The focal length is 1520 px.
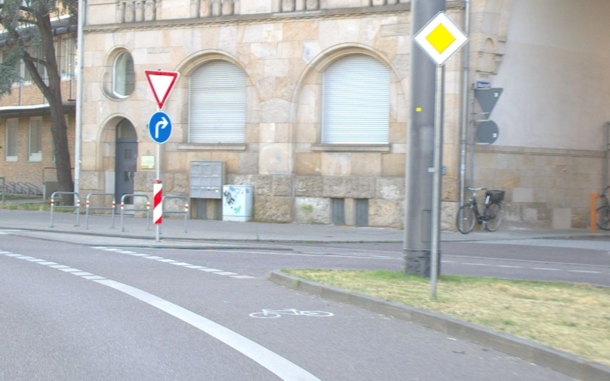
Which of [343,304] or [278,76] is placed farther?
[278,76]

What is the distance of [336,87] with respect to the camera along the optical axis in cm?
3978

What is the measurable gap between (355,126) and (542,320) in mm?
24837

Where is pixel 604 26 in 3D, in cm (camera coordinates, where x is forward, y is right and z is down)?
(4091, 805, -437)

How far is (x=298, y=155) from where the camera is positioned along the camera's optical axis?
40024mm

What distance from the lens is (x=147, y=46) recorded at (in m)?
43.6

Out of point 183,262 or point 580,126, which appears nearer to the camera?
point 183,262

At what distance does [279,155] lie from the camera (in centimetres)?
4042

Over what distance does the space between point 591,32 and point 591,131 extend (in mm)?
2617

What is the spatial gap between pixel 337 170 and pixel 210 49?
5454mm

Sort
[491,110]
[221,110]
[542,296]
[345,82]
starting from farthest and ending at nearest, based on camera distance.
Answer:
[221,110]
[345,82]
[491,110]
[542,296]

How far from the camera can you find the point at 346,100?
130 feet

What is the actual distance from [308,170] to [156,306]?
933 inches

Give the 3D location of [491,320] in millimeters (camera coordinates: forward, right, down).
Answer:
(14187, 1743, 1202)

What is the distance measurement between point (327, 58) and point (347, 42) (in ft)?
2.46

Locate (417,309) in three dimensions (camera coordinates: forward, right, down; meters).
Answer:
(14.72, 1.10, 1.15)

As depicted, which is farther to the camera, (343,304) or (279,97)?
(279,97)

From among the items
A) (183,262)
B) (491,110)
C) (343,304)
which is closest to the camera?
(343,304)

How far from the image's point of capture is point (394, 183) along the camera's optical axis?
1503 inches

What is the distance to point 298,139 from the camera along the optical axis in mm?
40024

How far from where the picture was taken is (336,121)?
3979cm

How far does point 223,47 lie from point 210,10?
3.87 feet

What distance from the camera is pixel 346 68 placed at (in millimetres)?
39631
